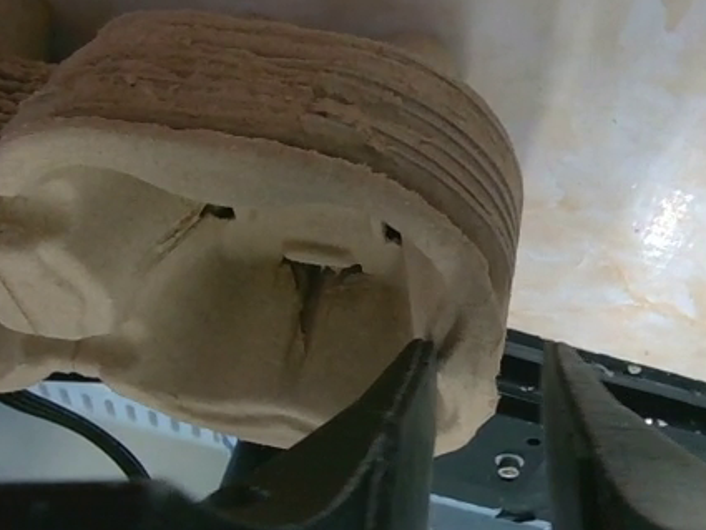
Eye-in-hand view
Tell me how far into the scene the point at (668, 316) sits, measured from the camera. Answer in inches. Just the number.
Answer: 9.4
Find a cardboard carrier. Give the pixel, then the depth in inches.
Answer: (188, 250), 7.1 inches
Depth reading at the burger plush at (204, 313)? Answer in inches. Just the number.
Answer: not visible
